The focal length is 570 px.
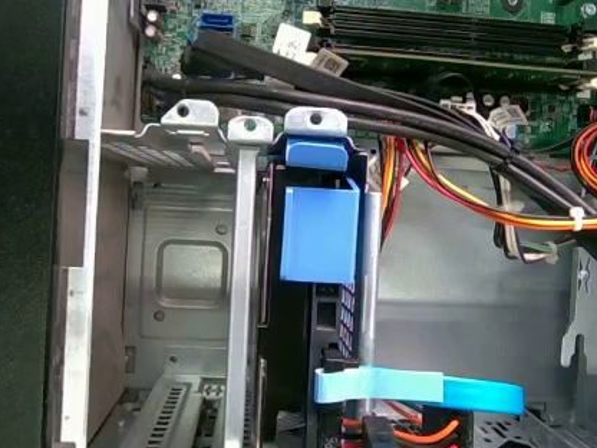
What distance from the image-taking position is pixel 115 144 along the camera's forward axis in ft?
0.554

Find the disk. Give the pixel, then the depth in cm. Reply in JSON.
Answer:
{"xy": [323, 279], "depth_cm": 15.7}

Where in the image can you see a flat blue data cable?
(416, 392)

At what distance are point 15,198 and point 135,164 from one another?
0.505 ft

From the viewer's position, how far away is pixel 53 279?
0.137m

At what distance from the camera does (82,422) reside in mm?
144

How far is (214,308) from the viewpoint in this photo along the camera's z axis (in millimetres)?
306

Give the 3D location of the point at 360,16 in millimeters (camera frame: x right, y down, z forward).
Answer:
(32, -106, 288)

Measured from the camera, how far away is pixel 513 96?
297 mm

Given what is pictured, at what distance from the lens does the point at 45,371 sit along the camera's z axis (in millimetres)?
136

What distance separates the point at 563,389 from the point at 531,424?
0.037 metres

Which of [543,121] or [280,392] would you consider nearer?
[280,392]

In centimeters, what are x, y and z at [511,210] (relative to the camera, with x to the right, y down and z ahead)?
(9.6, -0.6, 25.3)

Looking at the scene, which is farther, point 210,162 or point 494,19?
point 494,19

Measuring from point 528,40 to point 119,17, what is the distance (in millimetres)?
206

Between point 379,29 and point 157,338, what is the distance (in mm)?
199

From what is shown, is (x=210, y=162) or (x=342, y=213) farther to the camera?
(x=210, y=162)

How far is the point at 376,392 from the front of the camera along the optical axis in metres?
0.151

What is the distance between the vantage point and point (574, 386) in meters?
0.327
